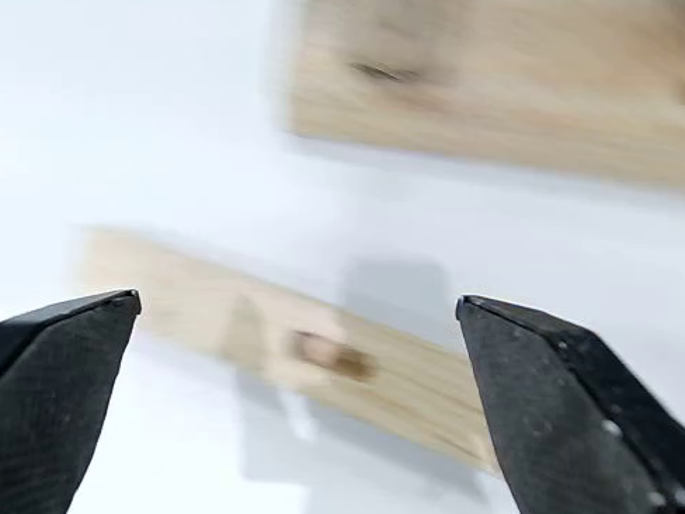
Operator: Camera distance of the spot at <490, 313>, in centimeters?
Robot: About 9 cm.
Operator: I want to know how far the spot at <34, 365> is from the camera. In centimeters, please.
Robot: About 6 cm.
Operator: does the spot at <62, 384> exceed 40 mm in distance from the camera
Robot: Yes.
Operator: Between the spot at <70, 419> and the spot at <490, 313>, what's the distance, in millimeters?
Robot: About 81 mm.
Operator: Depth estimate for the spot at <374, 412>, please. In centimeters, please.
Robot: About 15 cm.
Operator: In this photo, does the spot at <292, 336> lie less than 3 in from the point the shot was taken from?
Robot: No.
